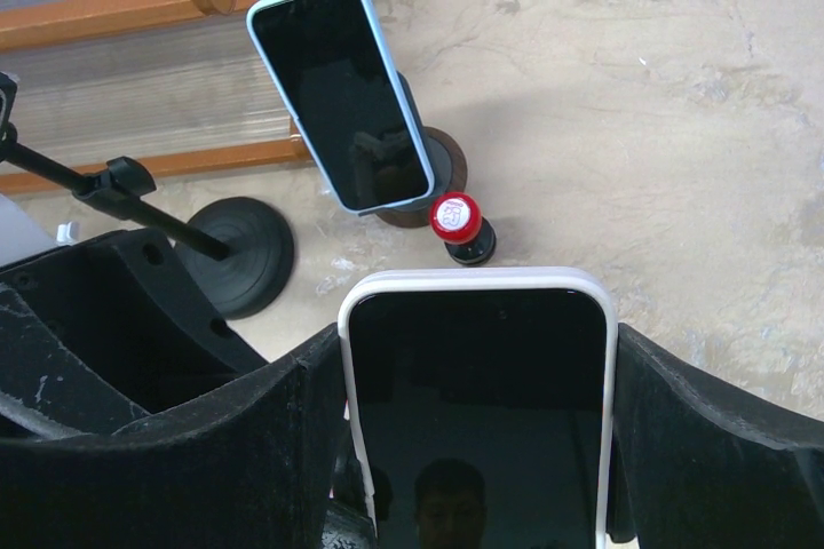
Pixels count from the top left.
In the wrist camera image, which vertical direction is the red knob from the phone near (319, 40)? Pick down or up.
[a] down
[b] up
a

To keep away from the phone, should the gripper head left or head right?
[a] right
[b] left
a

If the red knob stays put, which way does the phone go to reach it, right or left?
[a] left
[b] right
b

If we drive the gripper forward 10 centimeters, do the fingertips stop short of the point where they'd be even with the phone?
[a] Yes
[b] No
a

